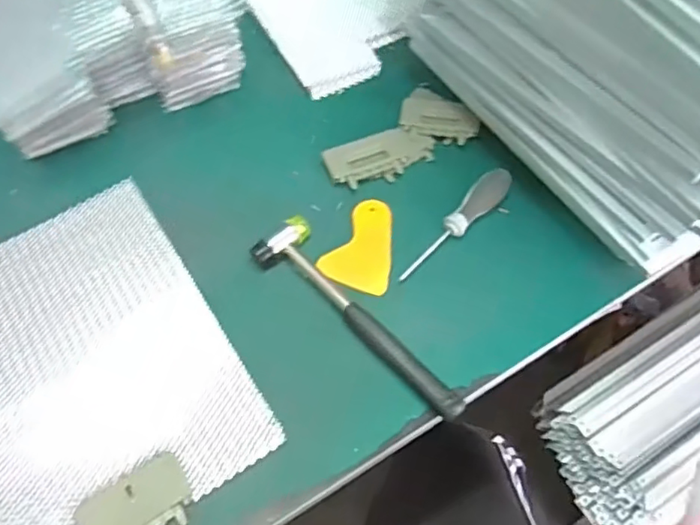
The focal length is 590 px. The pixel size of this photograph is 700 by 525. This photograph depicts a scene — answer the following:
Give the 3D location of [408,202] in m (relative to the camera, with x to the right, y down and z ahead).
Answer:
(0.060, -0.061, 0.609)

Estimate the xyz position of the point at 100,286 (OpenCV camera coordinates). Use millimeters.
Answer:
(-240, 23, 568)

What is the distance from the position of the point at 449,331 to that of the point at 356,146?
0.718 feet

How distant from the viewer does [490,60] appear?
22.06 inches

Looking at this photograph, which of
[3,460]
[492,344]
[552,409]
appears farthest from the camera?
[552,409]

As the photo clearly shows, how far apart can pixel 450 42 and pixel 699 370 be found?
0.43 metres

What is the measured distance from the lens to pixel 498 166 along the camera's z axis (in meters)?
0.62

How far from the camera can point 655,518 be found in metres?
0.60

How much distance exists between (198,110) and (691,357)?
0.61m

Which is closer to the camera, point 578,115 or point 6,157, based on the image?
point 578,115

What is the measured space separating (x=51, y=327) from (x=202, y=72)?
0.32 metres

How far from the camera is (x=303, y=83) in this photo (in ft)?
2.24

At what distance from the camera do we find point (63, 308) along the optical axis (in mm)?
558

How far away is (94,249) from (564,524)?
0.98 metres

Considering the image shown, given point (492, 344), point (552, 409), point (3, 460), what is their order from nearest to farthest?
point (3, 460) < point (492, 344) < point (552, 409)

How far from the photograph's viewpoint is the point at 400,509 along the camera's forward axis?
0.69 meters

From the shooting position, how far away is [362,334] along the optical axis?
1.734 ft

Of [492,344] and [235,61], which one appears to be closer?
[492,344]

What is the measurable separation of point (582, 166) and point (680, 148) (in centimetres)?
10.4

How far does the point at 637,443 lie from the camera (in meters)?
0.60

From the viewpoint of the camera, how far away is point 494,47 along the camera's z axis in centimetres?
54.6

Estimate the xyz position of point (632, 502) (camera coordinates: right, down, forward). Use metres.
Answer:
(0.283, 0.240, 0.594)

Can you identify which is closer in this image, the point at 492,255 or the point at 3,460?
the point at 3,460
